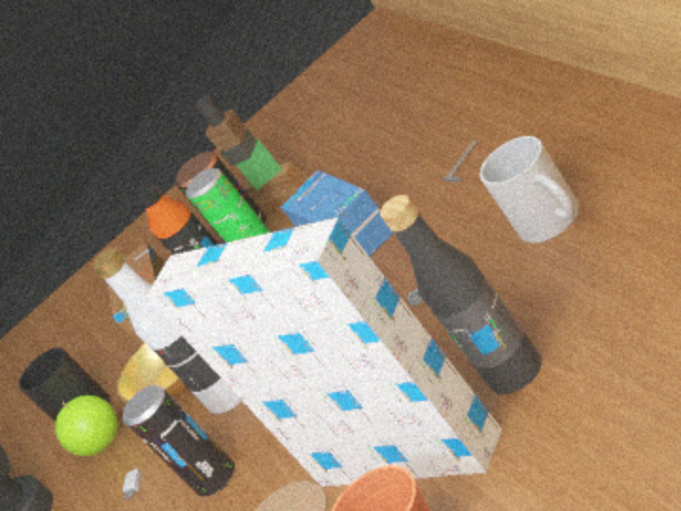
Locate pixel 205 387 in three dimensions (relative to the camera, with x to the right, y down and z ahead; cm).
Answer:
(-15.3, 15.0, 157.9)

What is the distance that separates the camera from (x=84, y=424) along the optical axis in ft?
5.416

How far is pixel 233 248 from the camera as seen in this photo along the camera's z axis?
122.9cm

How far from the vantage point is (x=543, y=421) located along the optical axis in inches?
50.41

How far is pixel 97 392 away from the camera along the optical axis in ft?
5.744

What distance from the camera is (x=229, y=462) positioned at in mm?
1497

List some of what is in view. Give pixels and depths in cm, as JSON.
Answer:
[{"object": "box", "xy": [326, 354], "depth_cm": 122.6}, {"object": "block", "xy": [260, 167], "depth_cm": 188.0}]

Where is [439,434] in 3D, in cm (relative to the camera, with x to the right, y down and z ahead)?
(9.1, 16.4, 125.4)

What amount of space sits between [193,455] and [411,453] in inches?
10.94

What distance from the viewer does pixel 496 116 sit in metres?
1.738

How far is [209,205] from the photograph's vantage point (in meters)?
1.748

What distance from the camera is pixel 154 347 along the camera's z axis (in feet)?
5.086
